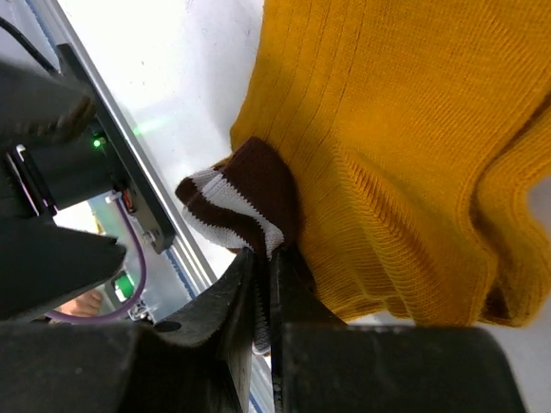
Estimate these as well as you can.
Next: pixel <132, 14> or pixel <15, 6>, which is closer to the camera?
pixel <132, 14>
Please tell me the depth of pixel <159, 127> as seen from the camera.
23.8 centimeters
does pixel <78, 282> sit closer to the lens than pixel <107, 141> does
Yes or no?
yes
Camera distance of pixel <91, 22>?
25.5 centimeters
